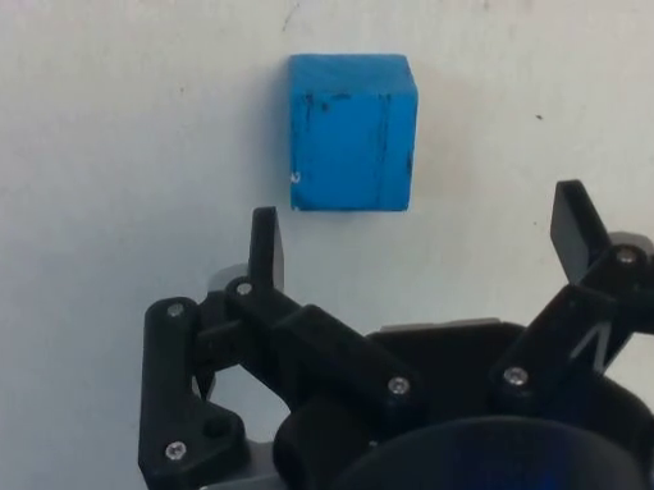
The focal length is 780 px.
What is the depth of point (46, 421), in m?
0.45
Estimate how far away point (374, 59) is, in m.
0.33
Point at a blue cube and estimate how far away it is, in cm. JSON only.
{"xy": [352, 131], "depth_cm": 30.1}
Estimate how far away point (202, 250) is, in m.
0.39
